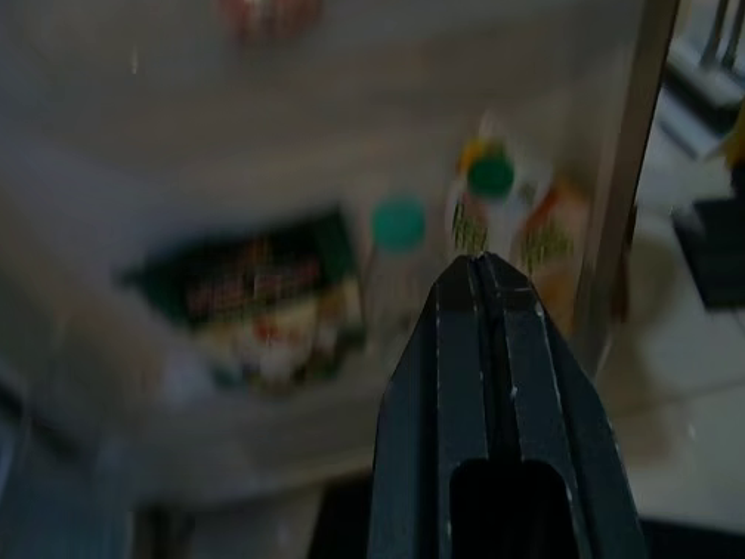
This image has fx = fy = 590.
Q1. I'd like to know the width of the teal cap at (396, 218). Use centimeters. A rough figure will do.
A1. roughly 3 centimeters

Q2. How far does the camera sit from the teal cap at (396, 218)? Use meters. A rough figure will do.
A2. Looks like 0.32 meters.

